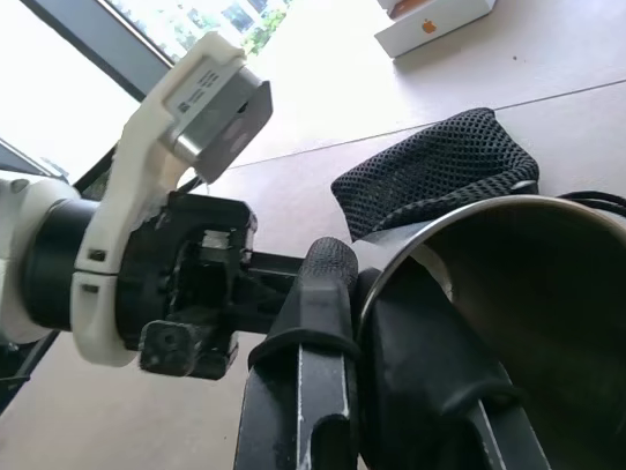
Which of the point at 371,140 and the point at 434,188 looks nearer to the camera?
the point at 434,188

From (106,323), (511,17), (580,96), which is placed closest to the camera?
(106,323)

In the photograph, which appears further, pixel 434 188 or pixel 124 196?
pixel 434 188

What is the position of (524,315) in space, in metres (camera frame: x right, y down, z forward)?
(0.053, 0.020, 0.114)

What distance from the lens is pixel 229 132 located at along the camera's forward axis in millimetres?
154

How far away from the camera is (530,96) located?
240 millimetres

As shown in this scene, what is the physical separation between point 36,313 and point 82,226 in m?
0.032

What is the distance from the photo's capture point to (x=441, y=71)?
31.8cm

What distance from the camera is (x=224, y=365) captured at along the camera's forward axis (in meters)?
0.146

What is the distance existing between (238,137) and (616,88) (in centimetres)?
17.1

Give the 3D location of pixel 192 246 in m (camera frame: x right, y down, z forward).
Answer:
(-0.038, 0.004, 0.144)

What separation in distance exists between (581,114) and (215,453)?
0.804 ft

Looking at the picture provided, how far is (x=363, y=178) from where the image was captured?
282 millimetres

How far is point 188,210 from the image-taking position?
0.144 metres

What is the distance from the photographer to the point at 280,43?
708mm

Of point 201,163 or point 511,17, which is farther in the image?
point 511,17

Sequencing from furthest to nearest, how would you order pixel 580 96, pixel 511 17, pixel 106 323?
pixel 511 17, pixel 580 96, pixel 106 323

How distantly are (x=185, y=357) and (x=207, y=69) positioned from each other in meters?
0.088

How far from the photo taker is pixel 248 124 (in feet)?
0.536

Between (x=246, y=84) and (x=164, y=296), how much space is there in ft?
0.235

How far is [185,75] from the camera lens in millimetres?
142

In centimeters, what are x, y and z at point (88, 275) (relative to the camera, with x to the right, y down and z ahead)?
(-6.6, 1.2, 13.4)
